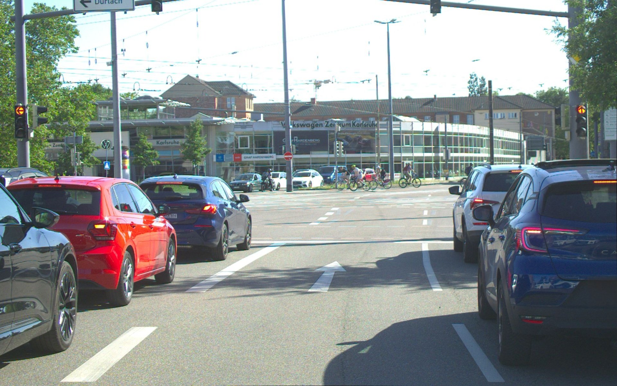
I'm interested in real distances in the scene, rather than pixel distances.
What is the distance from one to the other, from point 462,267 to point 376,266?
1.37 m

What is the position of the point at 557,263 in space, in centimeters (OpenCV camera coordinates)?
(181, 53, 794)

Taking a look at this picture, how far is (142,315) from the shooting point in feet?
37.8

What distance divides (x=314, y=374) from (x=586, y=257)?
2.18 m

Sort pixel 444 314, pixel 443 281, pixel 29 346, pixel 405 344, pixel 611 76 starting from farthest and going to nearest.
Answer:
pixel 611 76 → pixel 443 281 → pixel 444 314 → pixel 405 344 → pixel 29 346

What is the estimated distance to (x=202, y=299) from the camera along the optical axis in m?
13.0

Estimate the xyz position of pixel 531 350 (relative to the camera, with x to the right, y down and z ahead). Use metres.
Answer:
(1.67, 1.18, 8.14)

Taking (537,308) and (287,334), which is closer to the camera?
(537,308)

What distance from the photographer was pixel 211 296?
43.7 ft

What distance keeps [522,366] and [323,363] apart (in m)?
1.58

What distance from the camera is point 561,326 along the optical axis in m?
7.89

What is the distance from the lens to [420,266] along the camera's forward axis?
17533 mm

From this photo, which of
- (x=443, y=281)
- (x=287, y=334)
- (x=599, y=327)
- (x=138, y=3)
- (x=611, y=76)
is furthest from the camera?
(x=138, y=3)

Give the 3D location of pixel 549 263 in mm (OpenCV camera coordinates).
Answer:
(1748, 530, 7938)

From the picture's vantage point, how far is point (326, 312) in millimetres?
11836

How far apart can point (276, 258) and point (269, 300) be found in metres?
6.19

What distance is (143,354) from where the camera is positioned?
911 centimetres

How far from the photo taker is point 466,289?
14288mm

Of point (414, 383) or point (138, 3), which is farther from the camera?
point (138, 3)

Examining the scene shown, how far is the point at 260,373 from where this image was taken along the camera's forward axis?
836 centimetres

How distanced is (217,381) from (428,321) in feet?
11.7

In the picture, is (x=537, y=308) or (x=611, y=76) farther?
(x=611, y=76)

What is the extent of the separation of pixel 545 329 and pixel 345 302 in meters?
4.97
